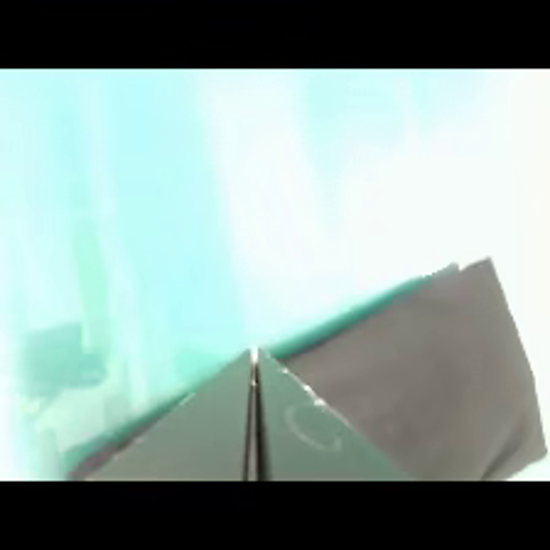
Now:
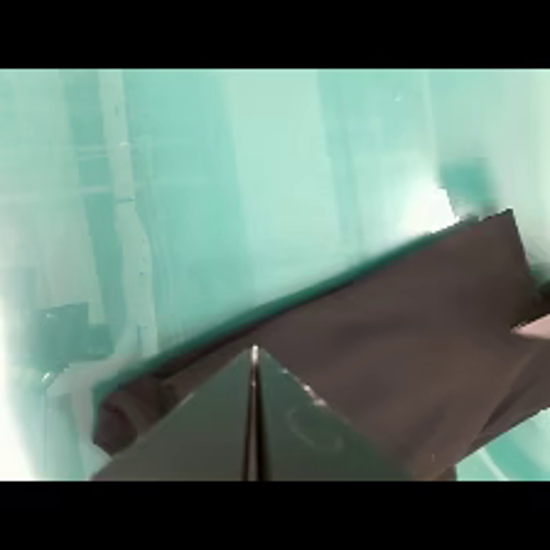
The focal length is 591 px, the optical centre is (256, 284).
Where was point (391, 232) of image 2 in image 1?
[363, 285]
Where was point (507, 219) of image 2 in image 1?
[488, 267]
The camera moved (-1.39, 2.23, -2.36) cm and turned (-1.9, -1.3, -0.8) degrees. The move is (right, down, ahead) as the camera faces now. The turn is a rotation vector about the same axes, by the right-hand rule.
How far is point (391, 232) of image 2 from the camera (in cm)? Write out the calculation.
Match in image 1: (363, 285)
Lens distortion: small
Without the rotation = (363, 285) rotated by (1.9, 1.3, 0.8) degrees = (377, 267)
Parallax in y = 267 - 232 = 35 px
Pixels from centre = 267 - 284 = -17 px
Depth = (focal length * move down - pixels from centre * move ahead) / parallax = (591 * 2.23 - (-17) * (-2.36)) / 35 = (1317.93 - 40.12) / 35 = 1277.81 / 35 = 36.5 cm
